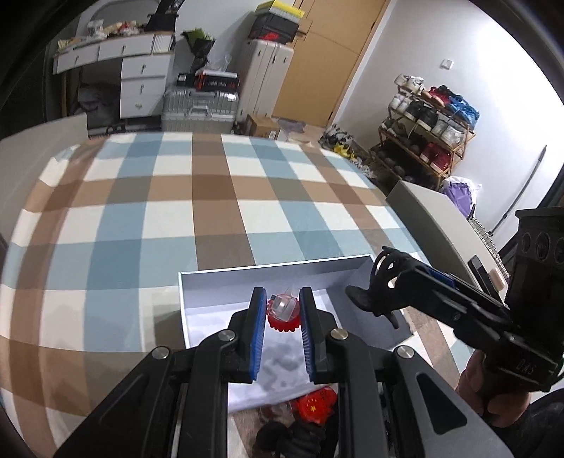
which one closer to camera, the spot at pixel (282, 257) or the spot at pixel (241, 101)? spot at pixel (282, 257)
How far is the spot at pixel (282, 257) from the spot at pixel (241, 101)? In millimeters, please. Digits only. 1448
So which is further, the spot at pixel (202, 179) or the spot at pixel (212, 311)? spot at pixel (202, 179)
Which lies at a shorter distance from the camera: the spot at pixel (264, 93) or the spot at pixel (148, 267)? spot at pixel (148, 267)
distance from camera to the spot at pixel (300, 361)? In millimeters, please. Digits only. 178
